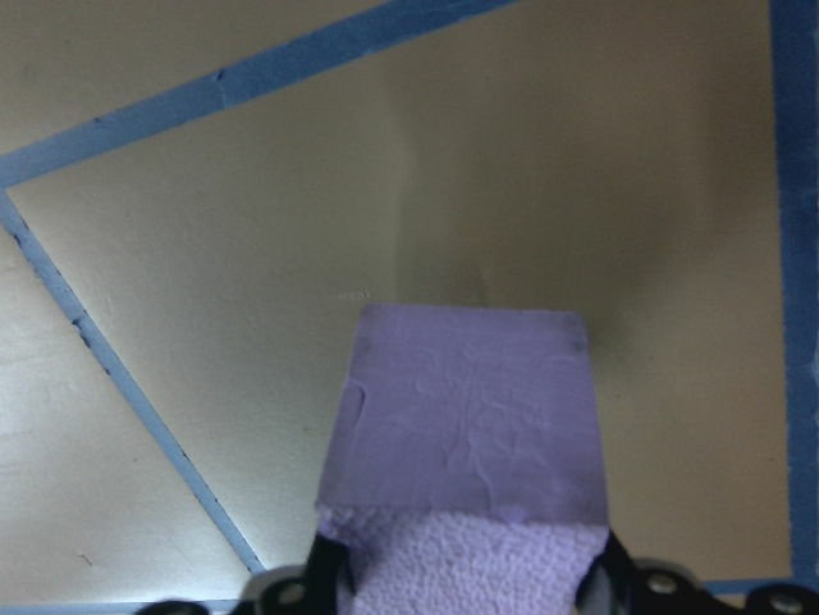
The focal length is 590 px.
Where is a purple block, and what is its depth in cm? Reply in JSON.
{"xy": [467, 415], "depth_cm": 13.2}
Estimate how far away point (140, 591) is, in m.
0.323
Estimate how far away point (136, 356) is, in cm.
22.6
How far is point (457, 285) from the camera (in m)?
0.186
